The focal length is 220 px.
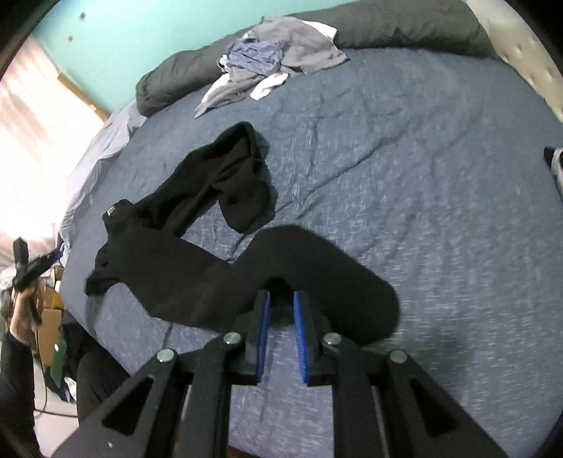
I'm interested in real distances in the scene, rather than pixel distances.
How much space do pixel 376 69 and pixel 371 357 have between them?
0.729 meters

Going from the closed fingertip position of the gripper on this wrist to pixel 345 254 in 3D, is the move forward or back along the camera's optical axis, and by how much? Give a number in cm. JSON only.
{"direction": "forward", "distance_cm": 13.8}

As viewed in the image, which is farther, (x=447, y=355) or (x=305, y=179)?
(x=305, y=179)

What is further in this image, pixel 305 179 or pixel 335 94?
pixel 335 94

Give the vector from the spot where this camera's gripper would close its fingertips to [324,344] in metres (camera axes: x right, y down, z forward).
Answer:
(0.016, 0.003, -0.053)

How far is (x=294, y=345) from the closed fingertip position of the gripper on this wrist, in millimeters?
152

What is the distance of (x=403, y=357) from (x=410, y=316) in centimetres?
18.9

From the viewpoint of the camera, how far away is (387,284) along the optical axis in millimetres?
242

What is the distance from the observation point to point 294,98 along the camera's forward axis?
1.617ft

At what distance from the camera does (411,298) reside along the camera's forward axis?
22.3cm

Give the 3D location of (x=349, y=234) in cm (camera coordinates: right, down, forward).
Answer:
(9.5, -1.0, 29.2)

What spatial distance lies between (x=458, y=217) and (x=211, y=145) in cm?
47.8

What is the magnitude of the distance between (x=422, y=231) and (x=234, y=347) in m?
0.281

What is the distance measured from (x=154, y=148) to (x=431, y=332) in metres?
0.970

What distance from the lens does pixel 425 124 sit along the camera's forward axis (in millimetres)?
311

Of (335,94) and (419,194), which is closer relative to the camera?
(419,194)

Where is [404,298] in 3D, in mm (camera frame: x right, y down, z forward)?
(150, 69, 227)

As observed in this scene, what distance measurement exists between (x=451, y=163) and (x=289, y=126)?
343 millimetres

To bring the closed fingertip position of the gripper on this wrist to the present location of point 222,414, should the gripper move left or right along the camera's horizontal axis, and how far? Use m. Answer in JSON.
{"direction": "left", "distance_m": 0.018}

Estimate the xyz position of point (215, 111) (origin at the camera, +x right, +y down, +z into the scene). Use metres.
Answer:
(-0.226, -0.447, 0.619)

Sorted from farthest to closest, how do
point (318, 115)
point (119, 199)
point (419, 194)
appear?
point (119, 199)
point (318, 115)
point (419, 194)

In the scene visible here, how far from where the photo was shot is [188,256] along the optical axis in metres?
0.345

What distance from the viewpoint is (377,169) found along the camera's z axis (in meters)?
0.314

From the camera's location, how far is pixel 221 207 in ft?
1.249

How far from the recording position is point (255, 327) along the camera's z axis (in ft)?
0.282

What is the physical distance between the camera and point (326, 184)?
0.337 meters

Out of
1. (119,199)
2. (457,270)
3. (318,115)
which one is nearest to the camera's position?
(457,270)
